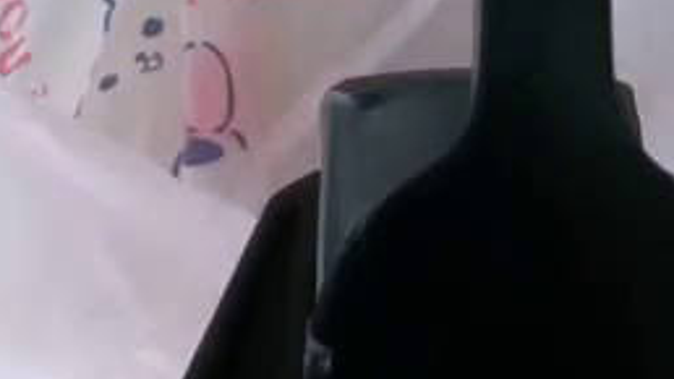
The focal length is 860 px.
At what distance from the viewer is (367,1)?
0.901 ft

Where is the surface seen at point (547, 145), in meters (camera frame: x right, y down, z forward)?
(0.017, -0.004, 0.068)

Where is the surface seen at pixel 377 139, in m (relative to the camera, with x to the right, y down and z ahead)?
(0.005, -0.006, 0.097)

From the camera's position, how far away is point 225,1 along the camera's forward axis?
25.4cm

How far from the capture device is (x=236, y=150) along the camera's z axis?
0.874 ft

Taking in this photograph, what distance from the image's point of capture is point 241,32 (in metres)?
0.26

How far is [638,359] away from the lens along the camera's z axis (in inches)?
2.47

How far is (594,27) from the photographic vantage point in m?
0.07

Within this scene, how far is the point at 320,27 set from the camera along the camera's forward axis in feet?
0.89

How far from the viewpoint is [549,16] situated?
72 mm

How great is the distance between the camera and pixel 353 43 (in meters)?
0.28

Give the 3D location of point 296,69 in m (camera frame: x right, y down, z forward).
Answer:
(-0.012, -0.037, 0.271)
